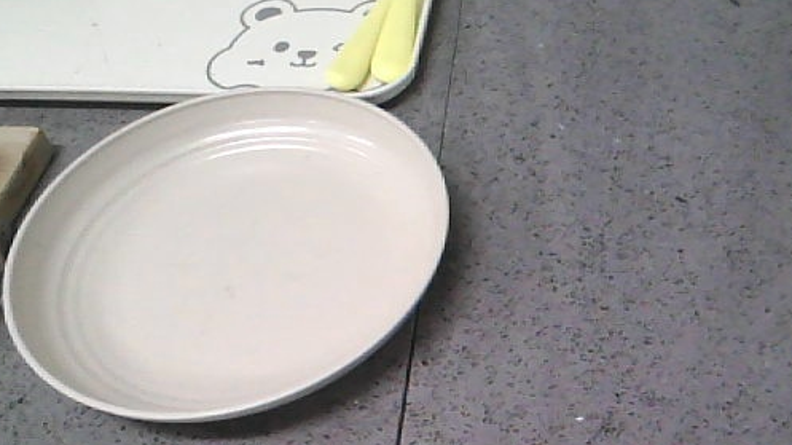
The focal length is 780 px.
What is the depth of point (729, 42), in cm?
44.5
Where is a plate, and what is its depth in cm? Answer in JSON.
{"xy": [246, 240], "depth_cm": 38.1}
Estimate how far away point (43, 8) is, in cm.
53.1
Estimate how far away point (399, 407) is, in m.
0.32
